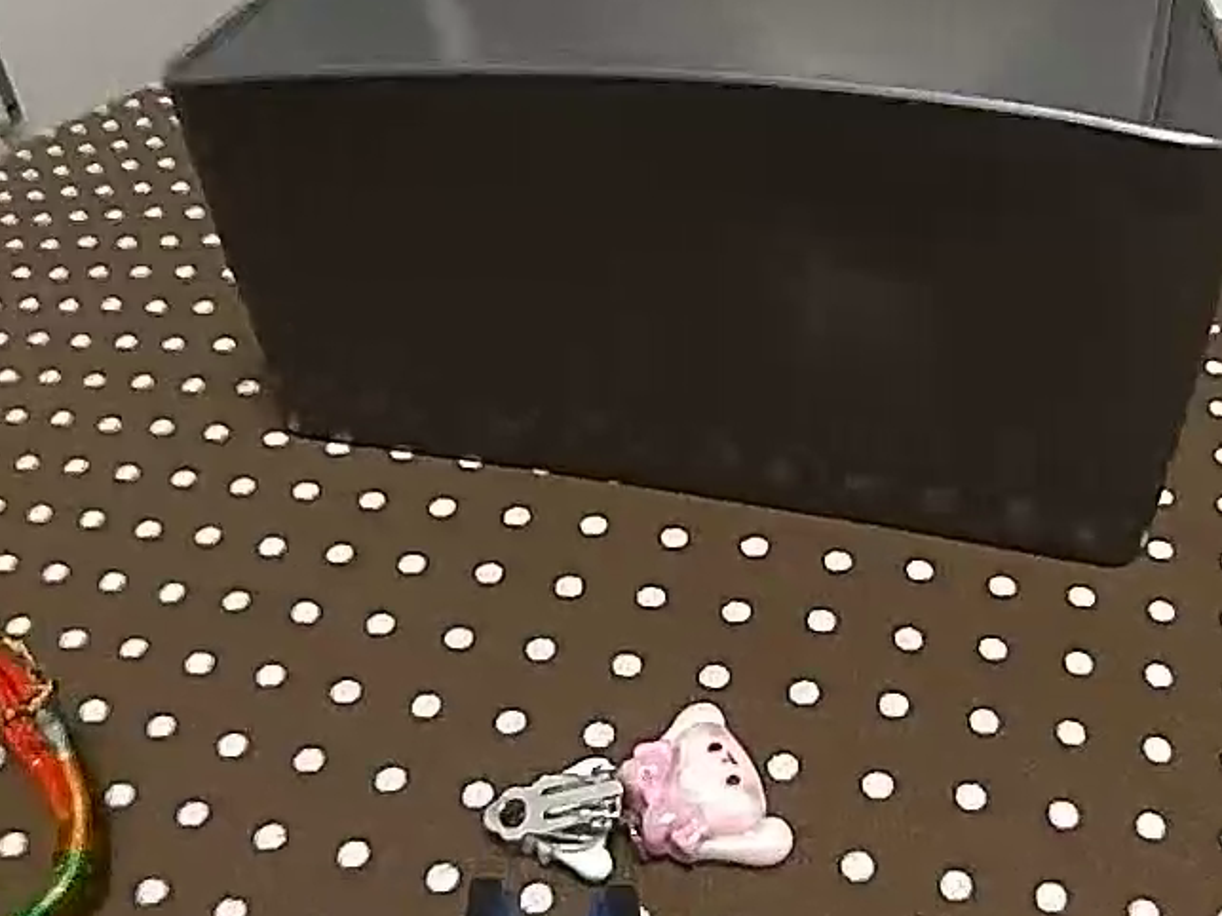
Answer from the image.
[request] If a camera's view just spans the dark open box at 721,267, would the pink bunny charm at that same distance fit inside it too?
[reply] yes
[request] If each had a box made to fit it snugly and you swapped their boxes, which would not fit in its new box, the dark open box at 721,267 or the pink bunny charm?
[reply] the dark open box
